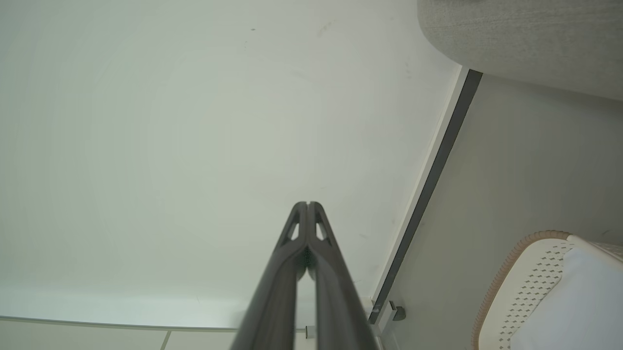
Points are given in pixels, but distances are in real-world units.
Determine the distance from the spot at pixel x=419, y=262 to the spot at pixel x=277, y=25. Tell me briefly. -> ~33.5 inches
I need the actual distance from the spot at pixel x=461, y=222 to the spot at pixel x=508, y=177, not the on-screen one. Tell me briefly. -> Just about 7.3 inches.
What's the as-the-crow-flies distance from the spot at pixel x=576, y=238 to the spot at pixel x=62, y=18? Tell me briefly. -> Roughly 39.0 inches.
